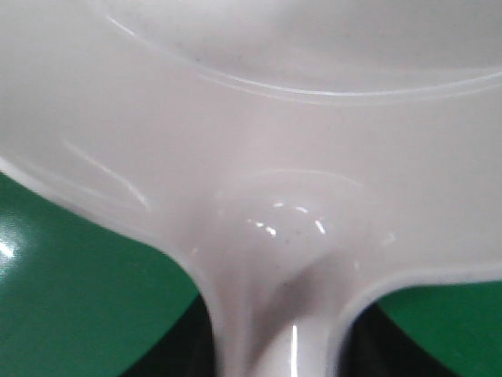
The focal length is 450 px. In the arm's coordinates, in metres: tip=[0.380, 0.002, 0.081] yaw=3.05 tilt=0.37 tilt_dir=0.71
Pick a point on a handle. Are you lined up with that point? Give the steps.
Handle: at (274, 365)
Going straight down, the gripper lands at: (280, 310)
Offset right in the picture ≈ 0.003 m
Offset up in the picture ≈ 0.001 m
Picture right, in the arm's axes = (cos(yaw), sin(yaw)) = (cos(3.05), sin(3.05)) = (-0.996, 0.091)
Picture up, in the arm's axes = (-sin(yaw), cos(yaw)) = (-0.091, -0.996)
Move = offset right × picture right + offset up × picture up = 0.003 × (-0.996, 0.091) + 0.001 × (-0.091, -0.996) = (-0.003, -0.001) m
Goal = tip + move = (0.380, 0.002) + (-0.003, -0.001) = (0.377, 0.001) m
Length of the move = √((-0.003)² + (-0.001)²) = 0.003 m
Lined up (within 0.02 m)? 0.003 < 0.02, so yes
